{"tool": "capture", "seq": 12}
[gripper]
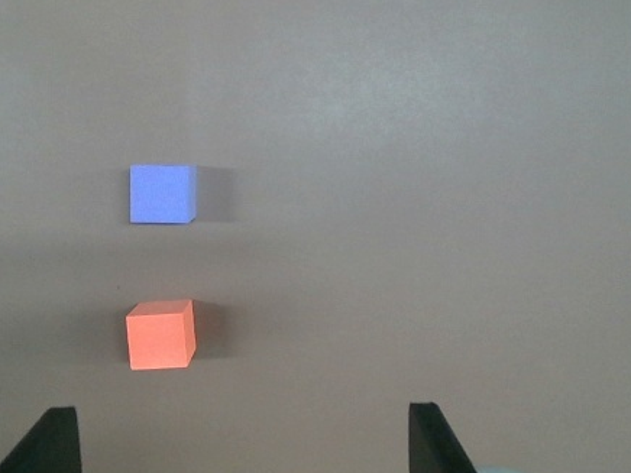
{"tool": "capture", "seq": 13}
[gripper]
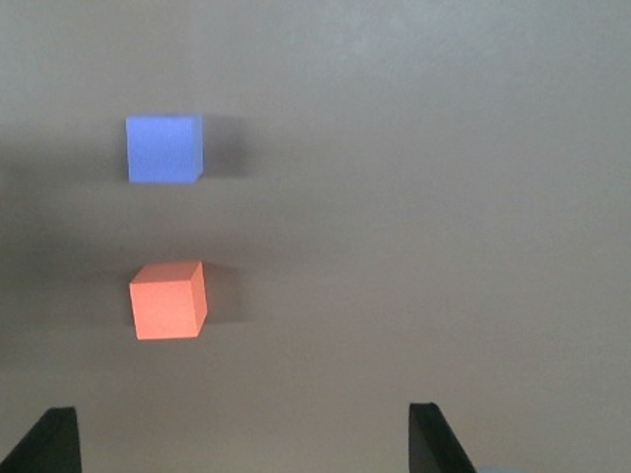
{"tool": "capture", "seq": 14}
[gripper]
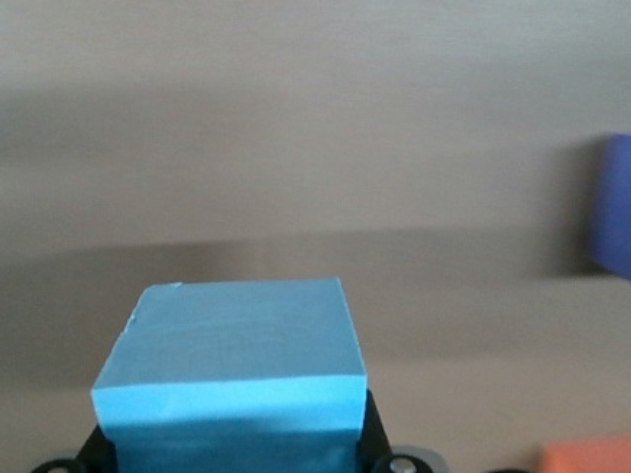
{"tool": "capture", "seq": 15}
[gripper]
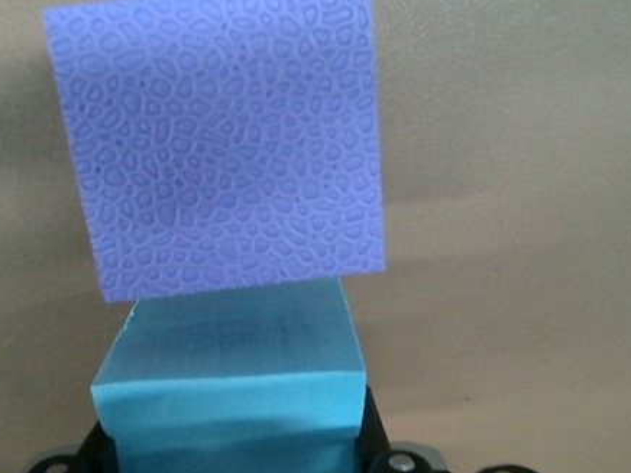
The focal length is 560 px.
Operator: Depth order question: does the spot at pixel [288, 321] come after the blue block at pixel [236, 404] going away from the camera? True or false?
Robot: true
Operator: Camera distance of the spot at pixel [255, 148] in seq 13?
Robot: approx. 56.6 centimetres
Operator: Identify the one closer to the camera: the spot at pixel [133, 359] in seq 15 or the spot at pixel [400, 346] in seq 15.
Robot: the spot at pixel [133, 359] in seq 15
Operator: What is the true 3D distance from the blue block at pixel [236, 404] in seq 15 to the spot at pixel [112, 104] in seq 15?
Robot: approx. 7.0 centimetres
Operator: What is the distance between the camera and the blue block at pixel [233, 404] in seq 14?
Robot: approx. 12.4 centimetres
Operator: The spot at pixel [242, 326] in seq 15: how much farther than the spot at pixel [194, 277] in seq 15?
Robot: approx. 3.0 centimetres
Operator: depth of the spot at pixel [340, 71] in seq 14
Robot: approx. 23.2 centimetres
